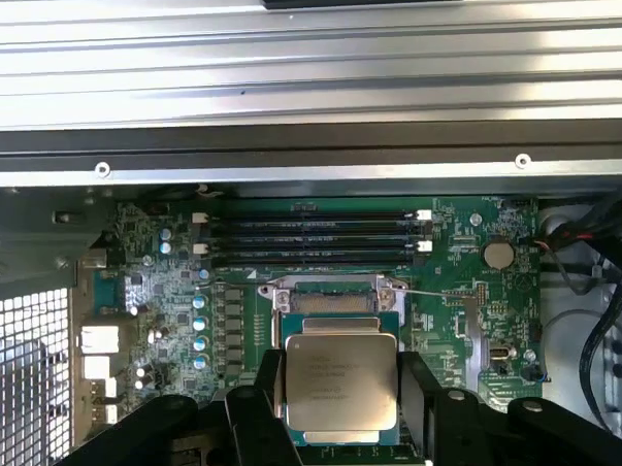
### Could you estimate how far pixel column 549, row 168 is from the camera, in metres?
Roughly 0.131 m.

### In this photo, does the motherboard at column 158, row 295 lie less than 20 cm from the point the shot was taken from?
No.

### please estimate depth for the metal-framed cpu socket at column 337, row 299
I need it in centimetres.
Roughly 27.8 cm.

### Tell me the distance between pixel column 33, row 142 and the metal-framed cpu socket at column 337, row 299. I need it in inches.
Roughly 7.8 in.

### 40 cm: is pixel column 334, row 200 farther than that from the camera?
No.

